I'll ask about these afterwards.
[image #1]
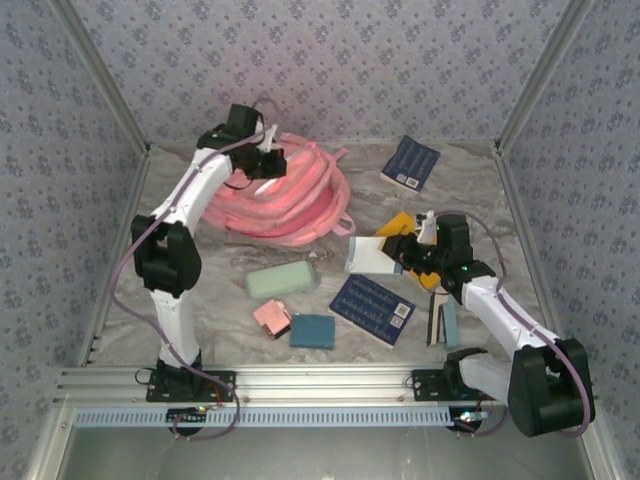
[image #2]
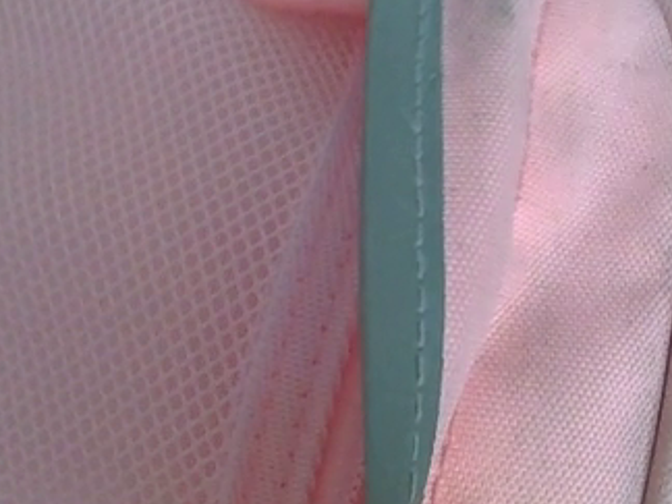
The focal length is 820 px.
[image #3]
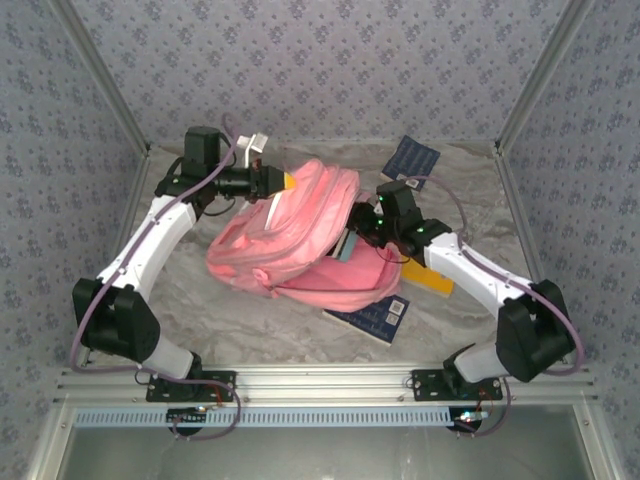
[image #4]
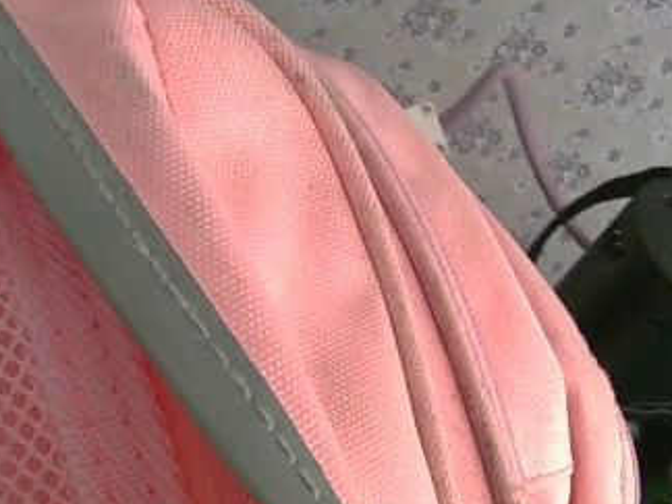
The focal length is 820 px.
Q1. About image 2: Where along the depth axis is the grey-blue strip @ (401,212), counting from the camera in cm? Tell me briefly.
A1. I'd estimate 8.6 centimeters.

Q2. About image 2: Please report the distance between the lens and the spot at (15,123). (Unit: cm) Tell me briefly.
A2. The depth is 10.0 centimeters.

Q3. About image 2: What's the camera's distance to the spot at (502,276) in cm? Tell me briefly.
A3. Roughly 9.5 centimeters from the viewpoint.

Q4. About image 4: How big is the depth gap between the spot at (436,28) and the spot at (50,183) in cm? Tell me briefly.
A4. Something like 64.8 centimeters.

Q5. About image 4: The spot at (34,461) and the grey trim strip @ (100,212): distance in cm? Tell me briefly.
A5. Around 3.4 centimeters, point to point.

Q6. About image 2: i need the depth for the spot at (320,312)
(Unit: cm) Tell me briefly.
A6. Looks like 8.9 centimeters.

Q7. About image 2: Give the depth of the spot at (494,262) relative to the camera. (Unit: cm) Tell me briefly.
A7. Around 9.3 centimeters.

